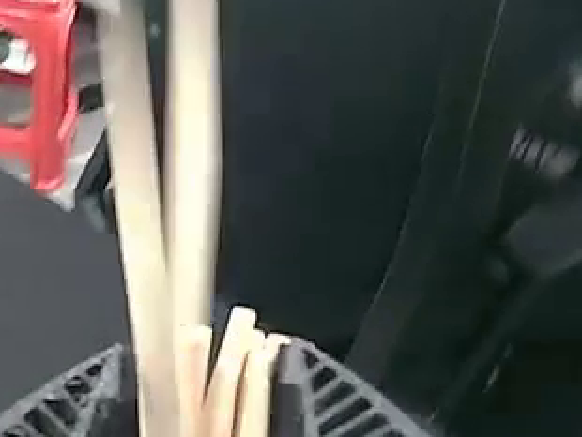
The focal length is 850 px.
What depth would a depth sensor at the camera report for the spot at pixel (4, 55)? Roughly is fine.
around 163 cm

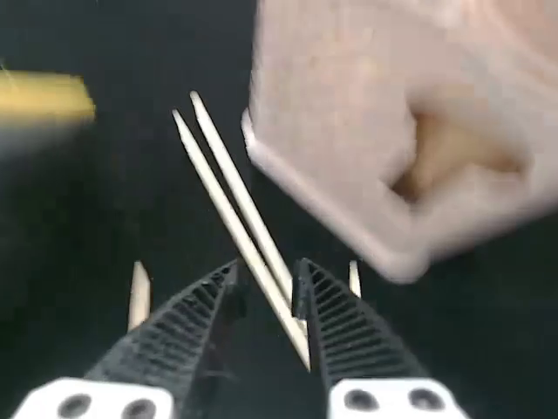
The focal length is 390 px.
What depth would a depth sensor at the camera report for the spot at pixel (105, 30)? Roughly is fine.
around 25 cm

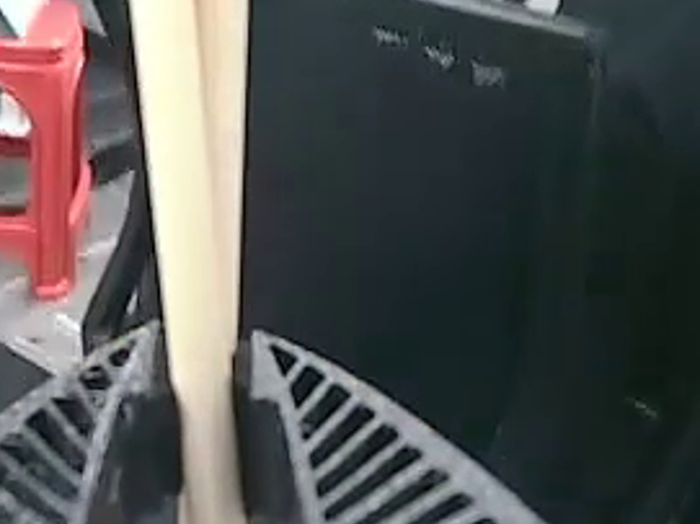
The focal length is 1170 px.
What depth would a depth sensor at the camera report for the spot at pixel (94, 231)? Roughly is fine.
around 174 cm

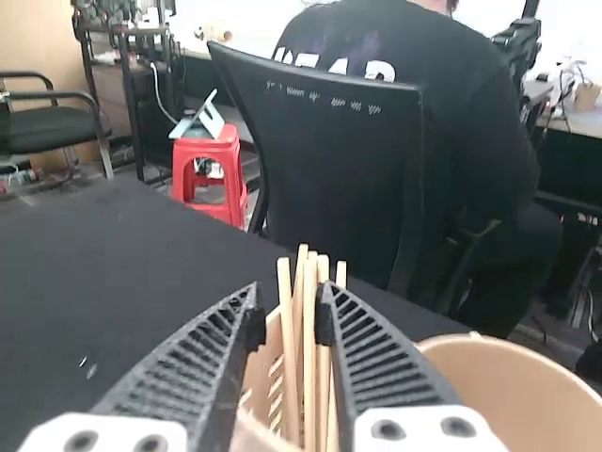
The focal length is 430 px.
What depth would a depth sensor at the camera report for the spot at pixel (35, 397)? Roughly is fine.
around 32 cm

